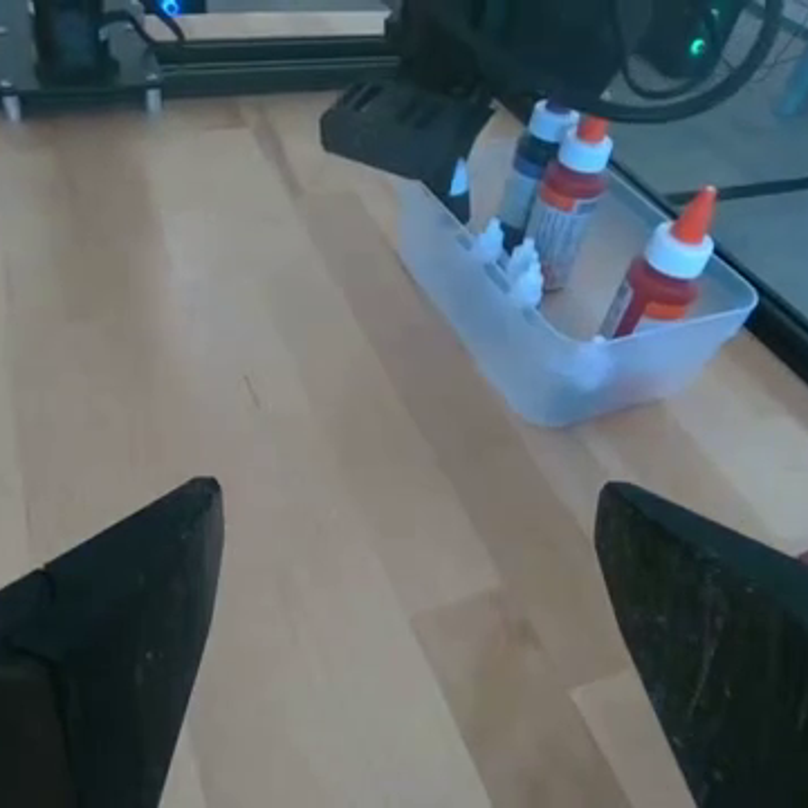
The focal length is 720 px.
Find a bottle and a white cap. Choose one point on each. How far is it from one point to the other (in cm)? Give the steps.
Bottle: at (654, 295), depth ≈ 35.8 cm
White cap: at (551, 133), depth ≈ 43.1 cm
Gap in the image plane ≈ 11.2 cm
Depth gap = 43.1 - 35.8 = 7.3 cm
Straight-line distance = sqrt(gap in the image plane^2 + depth gap^2) = sqrt(11.2^2 + 7.3^2) = 13.4 cm
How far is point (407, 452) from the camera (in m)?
0.36
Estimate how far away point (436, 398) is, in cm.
38.6
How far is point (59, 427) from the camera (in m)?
0.34
